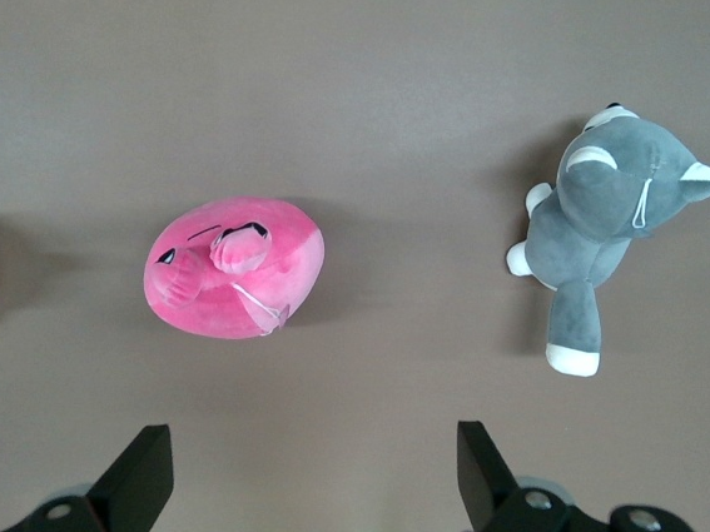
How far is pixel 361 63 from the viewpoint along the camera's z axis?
1.763 feet

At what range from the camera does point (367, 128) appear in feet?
1.816

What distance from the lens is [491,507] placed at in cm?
11.8

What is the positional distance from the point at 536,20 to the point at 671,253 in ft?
1.052

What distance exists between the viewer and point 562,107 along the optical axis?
54.9 centimetres

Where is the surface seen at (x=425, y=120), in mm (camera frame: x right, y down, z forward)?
(80, -167, 552)

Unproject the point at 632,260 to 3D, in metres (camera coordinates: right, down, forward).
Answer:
(0.338, -0.006, 0.590)

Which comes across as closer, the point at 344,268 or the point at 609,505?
the point at 344,268

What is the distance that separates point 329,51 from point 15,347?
538 millimetres

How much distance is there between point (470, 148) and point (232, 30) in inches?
11.79

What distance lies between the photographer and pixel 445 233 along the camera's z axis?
0.582 m

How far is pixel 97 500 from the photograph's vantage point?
11.3 cm

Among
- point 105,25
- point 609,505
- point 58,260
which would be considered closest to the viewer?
point 105,25

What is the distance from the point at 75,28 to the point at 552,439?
0.768 metres

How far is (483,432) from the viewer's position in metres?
0.160

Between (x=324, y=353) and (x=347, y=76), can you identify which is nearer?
(x=347, y=76)

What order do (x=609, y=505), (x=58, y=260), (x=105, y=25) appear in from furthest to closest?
1. (x=609, y=505)
2. (x=58, y=260)
3. (x=105, y=25)

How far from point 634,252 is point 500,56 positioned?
284mm

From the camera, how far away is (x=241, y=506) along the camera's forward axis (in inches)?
26.19

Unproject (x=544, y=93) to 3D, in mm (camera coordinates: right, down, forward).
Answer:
(214, -196, 546)

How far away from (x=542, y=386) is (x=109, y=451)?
0.578 m

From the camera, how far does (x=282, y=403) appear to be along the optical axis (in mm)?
631

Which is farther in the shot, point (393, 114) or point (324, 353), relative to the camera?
point (324, 353)
